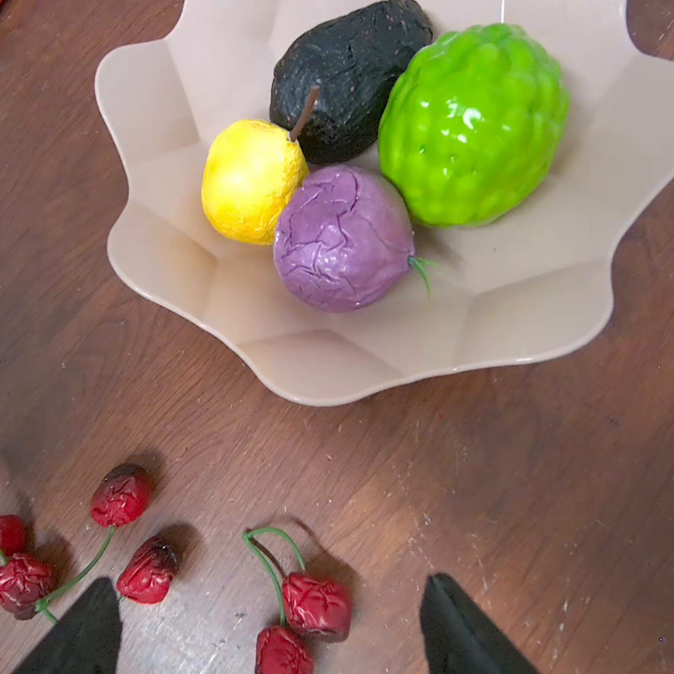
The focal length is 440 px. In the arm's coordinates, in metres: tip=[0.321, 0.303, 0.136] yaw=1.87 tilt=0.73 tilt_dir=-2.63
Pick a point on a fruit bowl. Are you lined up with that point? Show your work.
Fruit bowl: pixel (347, 374)
Spot straight below the gripper: (314, 525)
Offset right in the picture ~ 0.018 m
Offset up in the picture ~ 0.059 m
Picture right, in the arm's axes = (cos(yaw), sin(yaw)) = (cos(1.87), sin(1.87)) = (-0.295, 0.956)
Picture up, in the arm's axes = (-sin(yaw), cos(yaw)) = (-0.956, -0.295)
Move = offset right * picture right + offset up * picture up = 0.018 * (-0.295, 0.956) + 0.059 * (-0.956, -0.295) = (-0.062, 0.000) m
Target = tip + move = (0.321, 0.303) + (-0.062, 0.000) = (0.259, 0.303) m
Distance to move = sqrt((-0.062)**2 + 0.000**2) = 0.062 m
Lined up (within 0.02 m)? 0.062 >= 0.02, so no
